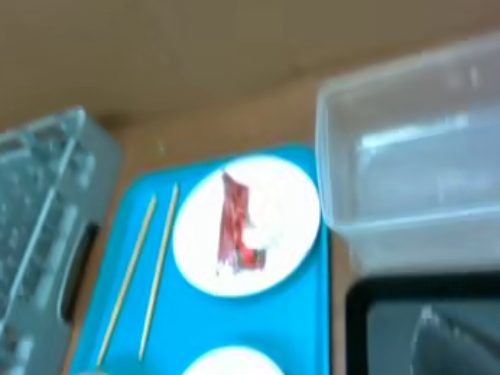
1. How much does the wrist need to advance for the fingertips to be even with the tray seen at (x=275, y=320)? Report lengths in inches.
11.7in more.
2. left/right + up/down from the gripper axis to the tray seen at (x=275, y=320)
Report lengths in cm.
It's 8.9cm to the right and 27.7cm down.
